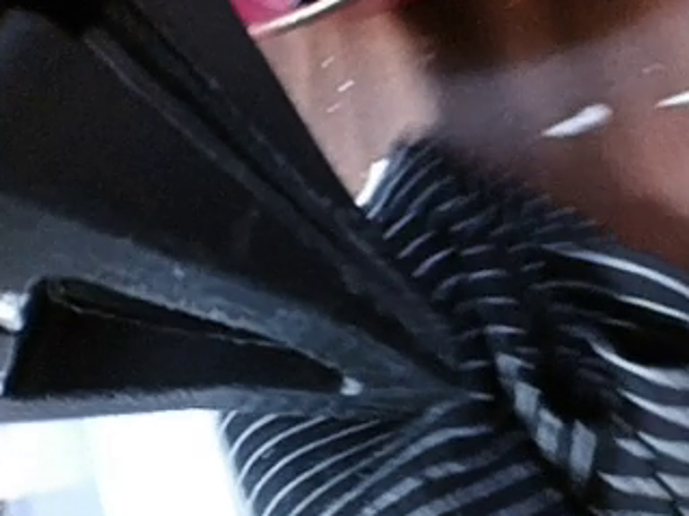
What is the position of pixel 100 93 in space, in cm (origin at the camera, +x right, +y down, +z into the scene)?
(-2.5, -1.6, 7.1)

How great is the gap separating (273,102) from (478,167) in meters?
0.060

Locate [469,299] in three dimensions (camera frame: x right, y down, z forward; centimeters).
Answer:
(2.0, 0.7, 11.9)

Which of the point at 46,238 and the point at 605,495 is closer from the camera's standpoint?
the point at 46,238

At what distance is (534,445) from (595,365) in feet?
0.049

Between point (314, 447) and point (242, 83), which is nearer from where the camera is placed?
point (242, 83)

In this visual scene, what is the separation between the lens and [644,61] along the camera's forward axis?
0.108 m

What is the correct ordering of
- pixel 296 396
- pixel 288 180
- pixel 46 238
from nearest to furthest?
pixel 46 238, pixel 288 180, pixel 296 396

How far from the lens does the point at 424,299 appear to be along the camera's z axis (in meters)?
0.105

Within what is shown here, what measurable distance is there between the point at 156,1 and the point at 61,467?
413mm

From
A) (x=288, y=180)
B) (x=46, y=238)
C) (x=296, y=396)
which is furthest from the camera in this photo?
(x=296, y=396)

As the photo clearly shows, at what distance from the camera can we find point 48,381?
102mm

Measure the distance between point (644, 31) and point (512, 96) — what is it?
3.0 cm

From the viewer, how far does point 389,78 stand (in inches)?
6.41

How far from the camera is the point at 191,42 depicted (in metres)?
0.082

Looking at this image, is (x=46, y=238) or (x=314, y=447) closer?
(x=46, y=238)

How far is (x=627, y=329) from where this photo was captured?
0.102 m

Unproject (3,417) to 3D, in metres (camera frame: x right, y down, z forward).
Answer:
(-0.053, 0.024, 0.104)

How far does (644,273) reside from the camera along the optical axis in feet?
0.324

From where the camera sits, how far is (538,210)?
0.401 ft

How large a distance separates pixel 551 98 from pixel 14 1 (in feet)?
0.296

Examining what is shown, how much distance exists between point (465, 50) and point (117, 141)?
9.0 cm

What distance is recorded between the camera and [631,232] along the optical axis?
0.110 metres
